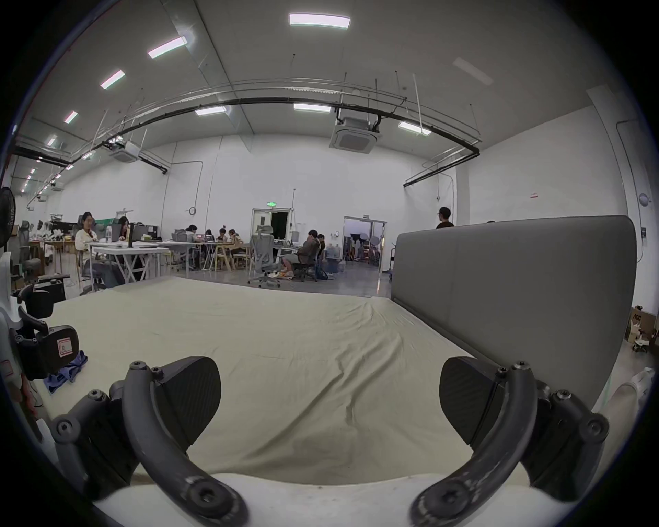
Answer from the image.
Prompt: Depth to the surface at (x=283, y=317), please. (Unit: centimeters) Return JSON.
Response: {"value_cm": 89}

Prompt: farther from camera: the surface at (x=328, y=421) or the surface at (x=194, y=352)? Return JSON.
Response: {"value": "surface at (x=194, y=352)"}

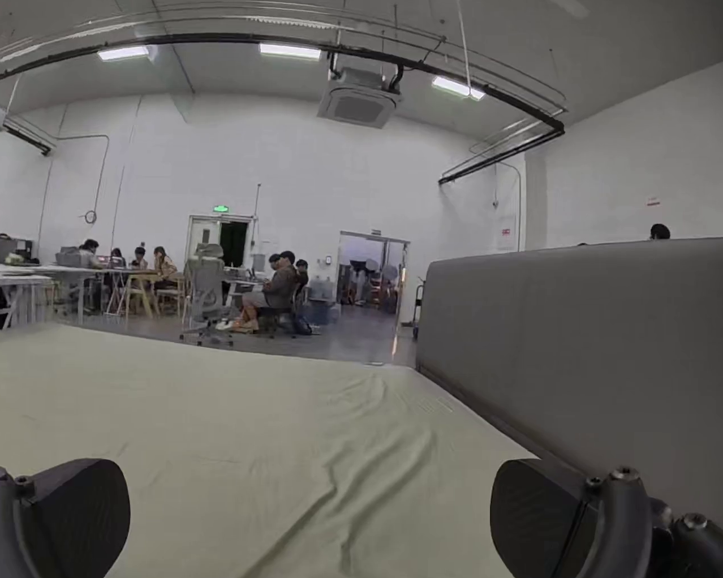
Prompt: Depth to the surface at (x=412, y=54), please. (Unit: centimeters) Return JSON.
Response: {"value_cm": 476}

Prompt: farther from camera: the surface at (x=216, y=257) or the surface at (x=73, y=202)? Return JSON.
Response: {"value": "surface at (x=73, y=202)"}

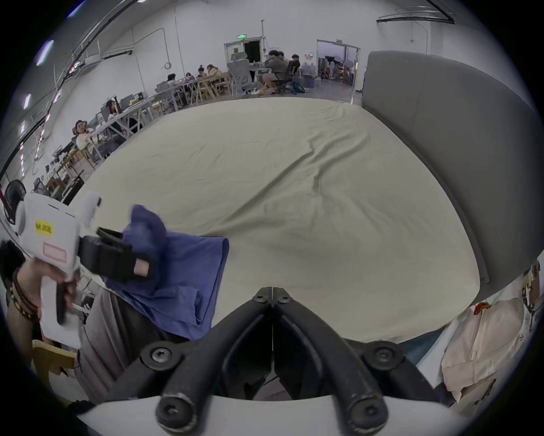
Prompt: Depth to the surface at (x=323, y=149), please. (Unit: centimeters) Return JSON.
Response: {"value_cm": 48}

Prompt: farther from camera: the surface at (x=348, y=305) or the surface at (x=204, y=167)? Return JSON.
Response: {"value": "surface at (x=204, y=167)"}

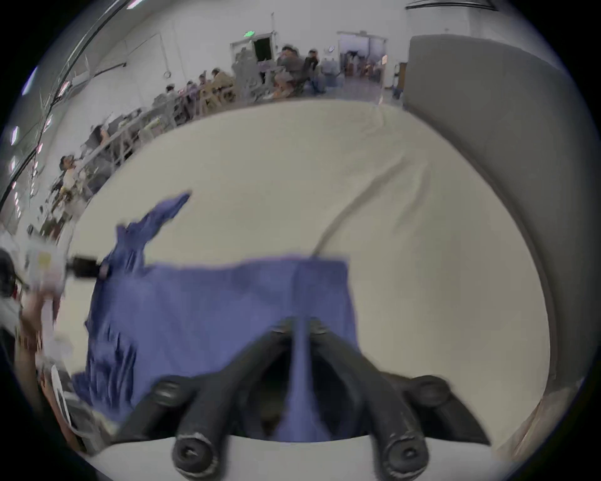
Prompt: Depth to the surface at (x=339, y=285), please. (Unit: centimeters) Return JSON.
Response: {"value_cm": 21}

Prompt: farther from camera: the surface at (x=323, y=95) or the surface at (x=271, y=309)? Return JSON.
Response: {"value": "surface at (x=323, y=95)"}

